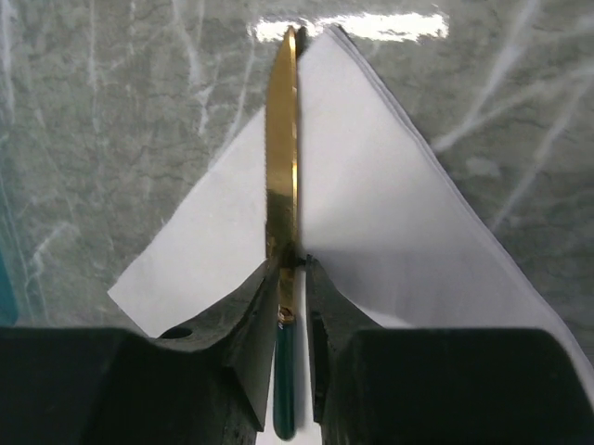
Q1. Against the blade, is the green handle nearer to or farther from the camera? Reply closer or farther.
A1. farther

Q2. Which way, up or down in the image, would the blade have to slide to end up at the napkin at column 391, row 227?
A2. down

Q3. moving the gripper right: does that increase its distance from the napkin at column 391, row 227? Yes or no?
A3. No

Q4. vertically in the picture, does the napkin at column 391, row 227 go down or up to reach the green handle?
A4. down

